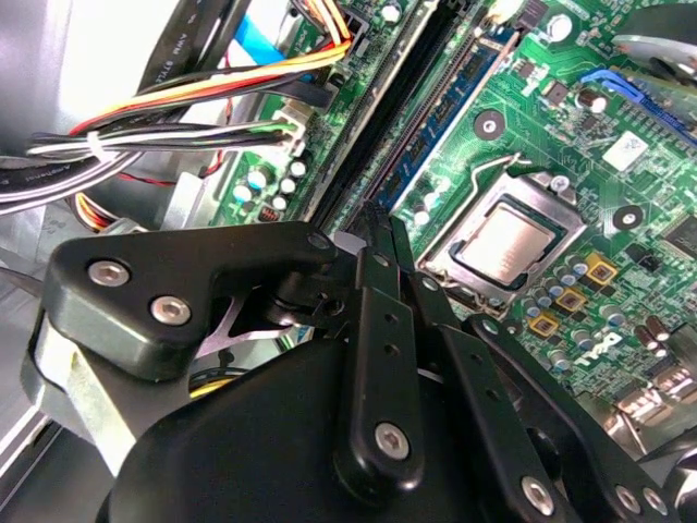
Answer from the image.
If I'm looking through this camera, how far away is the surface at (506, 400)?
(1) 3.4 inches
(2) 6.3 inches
1
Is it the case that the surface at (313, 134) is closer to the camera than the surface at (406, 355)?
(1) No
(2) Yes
1
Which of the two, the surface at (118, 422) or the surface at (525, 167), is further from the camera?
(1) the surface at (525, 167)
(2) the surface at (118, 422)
1
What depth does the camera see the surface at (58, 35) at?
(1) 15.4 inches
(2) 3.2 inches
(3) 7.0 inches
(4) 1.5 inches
3
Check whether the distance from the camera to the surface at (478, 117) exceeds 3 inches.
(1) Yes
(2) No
1
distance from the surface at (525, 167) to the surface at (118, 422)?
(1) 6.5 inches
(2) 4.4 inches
1
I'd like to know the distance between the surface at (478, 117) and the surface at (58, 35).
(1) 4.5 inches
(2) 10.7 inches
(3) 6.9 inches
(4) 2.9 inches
3
